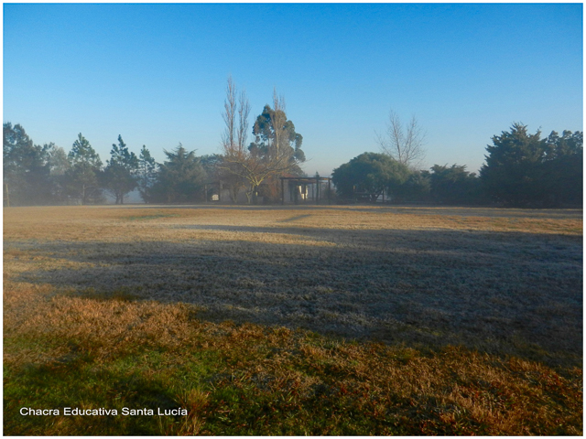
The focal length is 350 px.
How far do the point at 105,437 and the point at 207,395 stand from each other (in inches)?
17.2

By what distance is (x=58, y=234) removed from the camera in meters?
7.96

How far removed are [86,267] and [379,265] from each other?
384 centimetres

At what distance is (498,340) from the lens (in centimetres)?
233

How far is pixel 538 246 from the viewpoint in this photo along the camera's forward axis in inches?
238

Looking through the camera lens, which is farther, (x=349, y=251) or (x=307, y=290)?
(x=349, y=251)

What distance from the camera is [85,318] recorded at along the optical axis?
273 cm

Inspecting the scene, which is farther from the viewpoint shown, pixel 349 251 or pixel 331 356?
pixel 349 251

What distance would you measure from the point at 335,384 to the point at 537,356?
50.5 inches

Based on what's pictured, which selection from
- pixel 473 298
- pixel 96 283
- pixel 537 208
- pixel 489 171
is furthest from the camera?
pixel 489 171

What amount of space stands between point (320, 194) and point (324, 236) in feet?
78.5

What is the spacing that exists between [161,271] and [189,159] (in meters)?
34.4

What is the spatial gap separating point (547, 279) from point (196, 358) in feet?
12.5

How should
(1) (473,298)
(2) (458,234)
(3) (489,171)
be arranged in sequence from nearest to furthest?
(1) (473,298)
(2) (458,234)
(3) (489,171)

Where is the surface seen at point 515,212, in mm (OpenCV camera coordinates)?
(9716, -299, 15359)

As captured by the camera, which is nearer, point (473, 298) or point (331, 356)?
point (331, 356)

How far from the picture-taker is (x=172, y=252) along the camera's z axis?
5.61m

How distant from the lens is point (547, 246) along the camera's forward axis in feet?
19.8

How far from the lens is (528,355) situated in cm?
212

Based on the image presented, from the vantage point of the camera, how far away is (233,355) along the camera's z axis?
2145 mm

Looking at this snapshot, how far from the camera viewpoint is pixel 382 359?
208cm

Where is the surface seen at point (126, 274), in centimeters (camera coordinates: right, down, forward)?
(-197, 66, 419)

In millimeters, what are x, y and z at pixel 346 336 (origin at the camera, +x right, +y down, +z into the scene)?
(370, 805, 2432)
